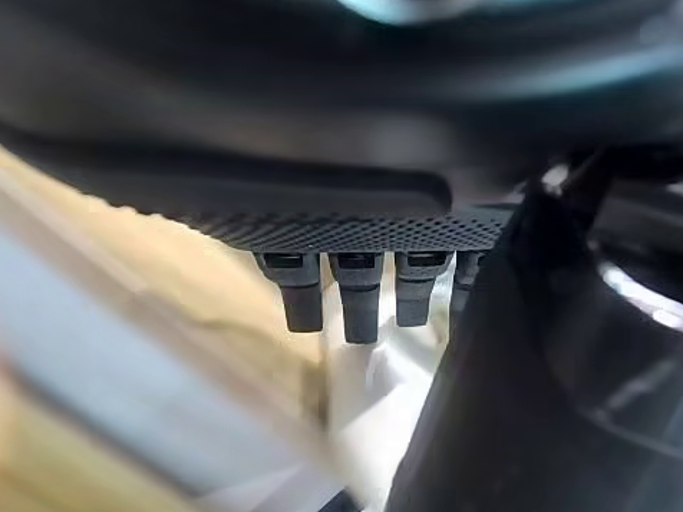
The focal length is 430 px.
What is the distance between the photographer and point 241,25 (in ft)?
0.149

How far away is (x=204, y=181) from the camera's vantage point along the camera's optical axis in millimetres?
62

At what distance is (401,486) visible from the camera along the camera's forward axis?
73mm

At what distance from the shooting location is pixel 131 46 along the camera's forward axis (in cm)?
4.8

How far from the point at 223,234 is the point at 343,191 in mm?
38

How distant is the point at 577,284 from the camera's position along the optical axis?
5.1 cm

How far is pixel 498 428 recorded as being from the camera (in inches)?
2.25

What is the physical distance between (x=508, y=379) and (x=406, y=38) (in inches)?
1.71

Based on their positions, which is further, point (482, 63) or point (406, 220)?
point (406, 220)

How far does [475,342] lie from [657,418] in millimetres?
24

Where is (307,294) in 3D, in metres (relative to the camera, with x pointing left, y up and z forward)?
(0.011, -0.014, 0.150)

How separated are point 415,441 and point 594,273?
0.042 m

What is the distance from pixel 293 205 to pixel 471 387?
0.037 metres

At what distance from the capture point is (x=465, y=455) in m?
0.061

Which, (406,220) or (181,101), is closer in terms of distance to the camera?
(181,101)

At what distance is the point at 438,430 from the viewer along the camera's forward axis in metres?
0.066

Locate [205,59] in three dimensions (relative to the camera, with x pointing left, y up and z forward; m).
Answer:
(0.014, 0.020, 0.048)

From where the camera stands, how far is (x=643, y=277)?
0.053m

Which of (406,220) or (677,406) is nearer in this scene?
(677,406)

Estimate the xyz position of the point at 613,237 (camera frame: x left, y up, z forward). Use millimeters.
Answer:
(-35, 2, 53)

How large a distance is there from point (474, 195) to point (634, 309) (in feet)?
0.081
